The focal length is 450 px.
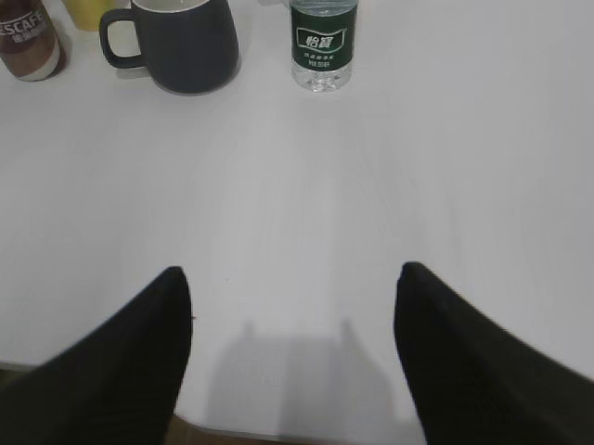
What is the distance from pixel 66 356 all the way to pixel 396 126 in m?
0.339

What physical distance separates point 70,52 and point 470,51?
0.392 metres

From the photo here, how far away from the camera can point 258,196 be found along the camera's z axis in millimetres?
343

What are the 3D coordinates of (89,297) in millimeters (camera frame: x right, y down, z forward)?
(-136, 60, 299)

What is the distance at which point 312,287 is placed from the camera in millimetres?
297

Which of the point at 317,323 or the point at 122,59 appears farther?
the point at 122,59

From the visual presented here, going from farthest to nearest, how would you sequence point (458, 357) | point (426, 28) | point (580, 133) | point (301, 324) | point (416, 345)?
point (426, 28), point (580, 133), point (301, 324), point (416, 345), point (458, 357)

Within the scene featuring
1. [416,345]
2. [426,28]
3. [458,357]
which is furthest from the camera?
[426,28]

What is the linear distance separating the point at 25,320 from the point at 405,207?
26.4 centimetres

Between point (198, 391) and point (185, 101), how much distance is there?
0.253 metres

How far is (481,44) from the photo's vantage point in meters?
0.443

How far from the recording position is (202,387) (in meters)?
0.263

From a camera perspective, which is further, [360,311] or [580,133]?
[580,133]

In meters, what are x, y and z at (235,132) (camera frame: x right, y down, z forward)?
(-0.054, -0.062, 0.385)

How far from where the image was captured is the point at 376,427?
9.74 inches

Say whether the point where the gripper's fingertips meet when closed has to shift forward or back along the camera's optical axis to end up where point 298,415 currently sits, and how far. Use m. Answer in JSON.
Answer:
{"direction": "forward", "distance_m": 0.131}

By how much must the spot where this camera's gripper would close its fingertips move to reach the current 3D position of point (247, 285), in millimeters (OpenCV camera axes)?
(-33, 27, 179)

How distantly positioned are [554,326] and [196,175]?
26.6 centimetres

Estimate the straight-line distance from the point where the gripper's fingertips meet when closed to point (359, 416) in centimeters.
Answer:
16.2

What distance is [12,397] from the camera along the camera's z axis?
0.066 meters

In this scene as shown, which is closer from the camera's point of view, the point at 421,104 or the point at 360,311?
the point at 360,311

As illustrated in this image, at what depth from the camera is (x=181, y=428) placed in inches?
9.84

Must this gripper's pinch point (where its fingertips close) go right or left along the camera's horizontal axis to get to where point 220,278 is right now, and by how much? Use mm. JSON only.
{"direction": "left", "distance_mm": 51}

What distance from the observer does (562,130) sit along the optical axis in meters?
0.371

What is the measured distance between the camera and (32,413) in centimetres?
6.1

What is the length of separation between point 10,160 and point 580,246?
1.422ft

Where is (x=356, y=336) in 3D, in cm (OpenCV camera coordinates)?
(3.5, 8.0, 27.7)
